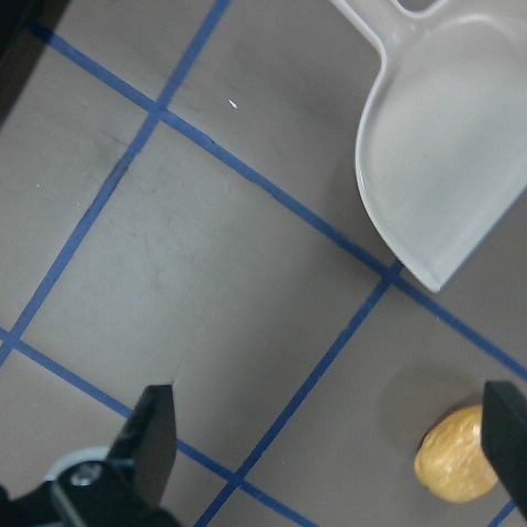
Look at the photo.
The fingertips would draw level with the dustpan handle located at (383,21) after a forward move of 29.8 cm.
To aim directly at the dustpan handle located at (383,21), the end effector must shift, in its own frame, up.
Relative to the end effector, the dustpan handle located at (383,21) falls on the right.
